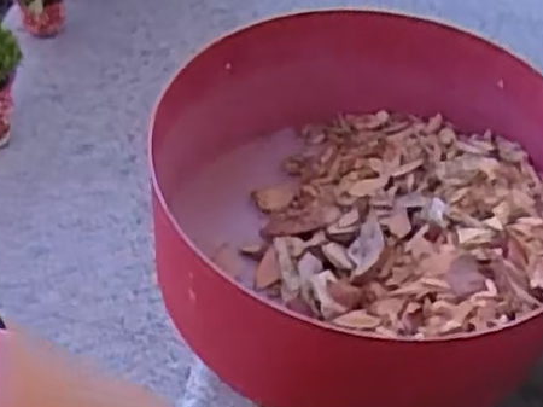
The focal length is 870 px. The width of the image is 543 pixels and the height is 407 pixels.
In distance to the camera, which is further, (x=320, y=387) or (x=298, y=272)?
(x=298, y=272)

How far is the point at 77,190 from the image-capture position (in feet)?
5.590

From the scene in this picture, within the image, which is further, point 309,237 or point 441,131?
point 441,131

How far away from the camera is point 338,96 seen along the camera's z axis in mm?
798

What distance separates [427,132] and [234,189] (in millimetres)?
187

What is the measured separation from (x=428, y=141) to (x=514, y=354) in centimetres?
27.2

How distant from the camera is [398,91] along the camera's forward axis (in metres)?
0.794

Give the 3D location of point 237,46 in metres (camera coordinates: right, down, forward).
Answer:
(-0.029, -0.135, 0.740)

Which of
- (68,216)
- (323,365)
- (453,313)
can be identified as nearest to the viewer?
(323,365)

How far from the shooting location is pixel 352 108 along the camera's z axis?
813 mm

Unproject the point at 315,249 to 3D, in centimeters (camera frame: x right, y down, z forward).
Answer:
(3.6, 3.8, 72.3)

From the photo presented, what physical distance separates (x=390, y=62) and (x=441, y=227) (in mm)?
158

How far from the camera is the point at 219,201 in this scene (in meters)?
0.804

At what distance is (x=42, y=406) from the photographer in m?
0.265

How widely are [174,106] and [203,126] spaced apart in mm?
36

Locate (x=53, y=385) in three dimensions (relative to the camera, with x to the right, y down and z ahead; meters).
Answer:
(-0.068, 0.057, 0.269)

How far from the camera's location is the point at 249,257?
0.730 meters

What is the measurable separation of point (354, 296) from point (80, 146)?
117.0cm

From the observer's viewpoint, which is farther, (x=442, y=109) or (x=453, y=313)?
(x=442, y=109)

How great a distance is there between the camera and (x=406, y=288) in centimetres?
67.7

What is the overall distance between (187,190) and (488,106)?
0.924 ft

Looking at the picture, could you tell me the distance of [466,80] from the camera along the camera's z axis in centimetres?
75.3

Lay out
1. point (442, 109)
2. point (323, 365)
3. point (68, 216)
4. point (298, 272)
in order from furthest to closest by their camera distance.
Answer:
point (68, 216)
point (442, 109)
point (298, 272)
point (323, 365)
